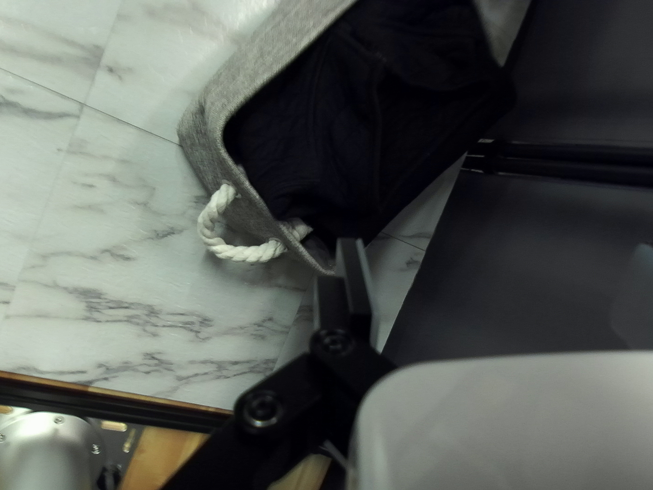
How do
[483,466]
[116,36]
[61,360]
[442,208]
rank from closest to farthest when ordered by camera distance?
[483,466] < [116,36] < [61,360] < [442,208]

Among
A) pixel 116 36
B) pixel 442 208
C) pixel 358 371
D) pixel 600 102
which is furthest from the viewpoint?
pixel 442 208

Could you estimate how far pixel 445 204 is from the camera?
0.716m

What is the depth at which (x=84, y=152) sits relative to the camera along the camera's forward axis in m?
0.447

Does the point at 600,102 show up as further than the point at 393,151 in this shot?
Yes

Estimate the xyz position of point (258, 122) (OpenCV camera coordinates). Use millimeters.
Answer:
(-60, -107, 414)

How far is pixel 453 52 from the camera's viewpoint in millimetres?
469

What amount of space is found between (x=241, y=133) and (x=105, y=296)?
0.228 m

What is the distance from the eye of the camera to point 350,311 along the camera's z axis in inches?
4.43

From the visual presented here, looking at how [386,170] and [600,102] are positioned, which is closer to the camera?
[386,170]

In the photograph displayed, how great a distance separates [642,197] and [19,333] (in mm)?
646

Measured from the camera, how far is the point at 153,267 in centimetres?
50.2

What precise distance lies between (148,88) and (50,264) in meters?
0.200

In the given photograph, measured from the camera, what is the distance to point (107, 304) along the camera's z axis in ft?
1.598

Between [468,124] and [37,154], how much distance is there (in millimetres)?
409

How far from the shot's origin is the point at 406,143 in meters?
0.457

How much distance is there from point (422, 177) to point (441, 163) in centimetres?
2.3

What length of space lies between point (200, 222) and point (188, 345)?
177 mm

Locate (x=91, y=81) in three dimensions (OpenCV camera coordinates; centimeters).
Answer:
(-22.2, -15.5, 43.8)

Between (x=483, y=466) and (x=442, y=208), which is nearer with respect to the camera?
(x=483, y=466)

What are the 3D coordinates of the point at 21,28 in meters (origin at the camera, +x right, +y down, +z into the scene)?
(-0.269, -0.191, 0.403)

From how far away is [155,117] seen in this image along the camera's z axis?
1.547ft

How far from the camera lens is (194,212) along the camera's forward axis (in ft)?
1.676
